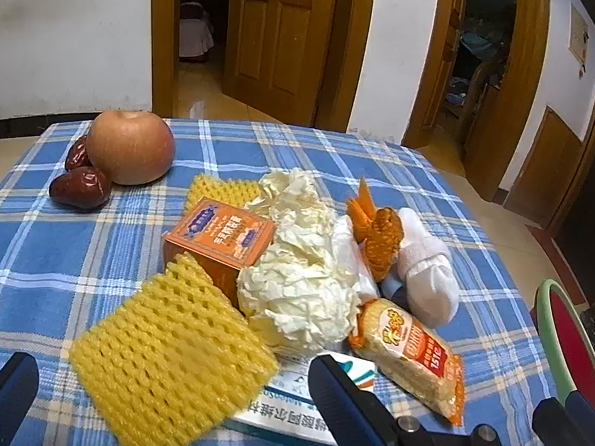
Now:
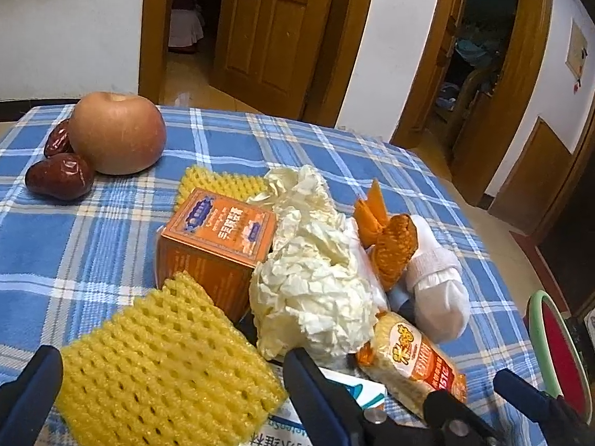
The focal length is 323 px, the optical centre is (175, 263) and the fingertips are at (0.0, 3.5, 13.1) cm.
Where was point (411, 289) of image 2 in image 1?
[402, 276]
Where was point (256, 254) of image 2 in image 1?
[245, 258]
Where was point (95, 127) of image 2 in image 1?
[110, 143]
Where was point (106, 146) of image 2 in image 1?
[121, 160]
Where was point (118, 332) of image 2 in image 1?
[130, 315]
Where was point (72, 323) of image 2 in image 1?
[94, 314]
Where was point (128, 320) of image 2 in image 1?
[137, 304]
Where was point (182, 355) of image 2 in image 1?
[185, 333]
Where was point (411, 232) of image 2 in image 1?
[394, 223]
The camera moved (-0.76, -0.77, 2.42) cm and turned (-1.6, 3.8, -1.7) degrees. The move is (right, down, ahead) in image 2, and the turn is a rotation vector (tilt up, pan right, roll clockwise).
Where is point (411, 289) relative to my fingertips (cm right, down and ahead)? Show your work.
In image 1: (402, 276)
Lens distortion: too large to triangulate
Depth ≈ 16.0 cm
Right of the camera ≈ 14.5 cm
Down from the camera ≈ 1.6 cm
From the fingertips = (right, down, depth) − fingertips = (14.5, 1.6, 16.0) − (0.0, 3.5, 13.1) = (14.5, -1.9, 2.9) cm
Between the fingers? no
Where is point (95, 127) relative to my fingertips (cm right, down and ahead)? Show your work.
In image 1: (110, 143)
Lens distortion: too large to triangulate
Depth ≈ 20.8 cm
Right of the camera ≈ -5.6 cm
Down from the camera ≈ -9.5 cm
From the fingertips = (right, down, depth) − fingertips = (-5.6, -9.5, 20.8) − (0.0, 3.5, 13.1) = (-5.6, -13.0, 7.7) cm
Between the fingers? no
